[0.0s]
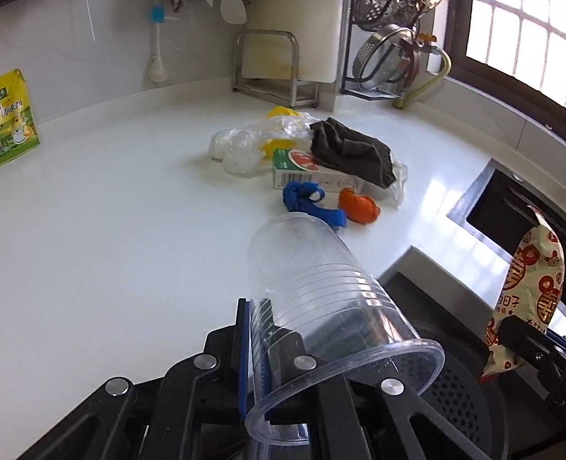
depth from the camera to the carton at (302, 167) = 11.5 in.
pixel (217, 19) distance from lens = 20.2 in.
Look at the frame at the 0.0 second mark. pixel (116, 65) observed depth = 17.2 in.
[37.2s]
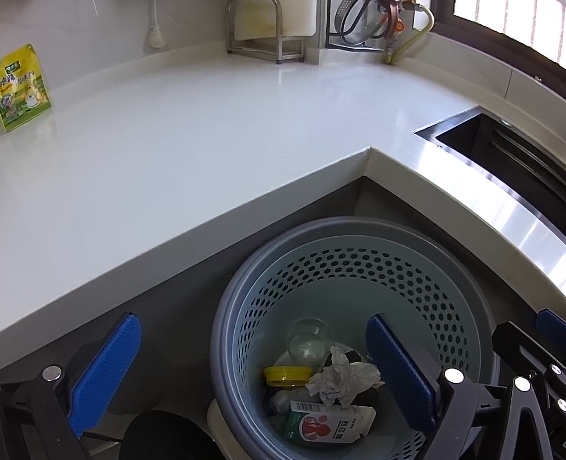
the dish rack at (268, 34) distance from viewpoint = 20.9 in.
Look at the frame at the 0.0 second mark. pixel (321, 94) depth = 22.2 in.
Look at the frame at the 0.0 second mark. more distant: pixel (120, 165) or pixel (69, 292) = Pixel (120, 165).
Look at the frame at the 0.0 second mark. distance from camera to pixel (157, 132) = 16.4 in.
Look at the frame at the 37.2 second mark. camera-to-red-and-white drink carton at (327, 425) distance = 11.8 in.
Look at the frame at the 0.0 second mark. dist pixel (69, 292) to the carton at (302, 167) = 9.8 in.
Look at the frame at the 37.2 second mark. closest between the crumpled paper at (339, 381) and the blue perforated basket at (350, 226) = The blue perforated basket.
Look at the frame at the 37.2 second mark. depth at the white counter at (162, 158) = 9.6 in.
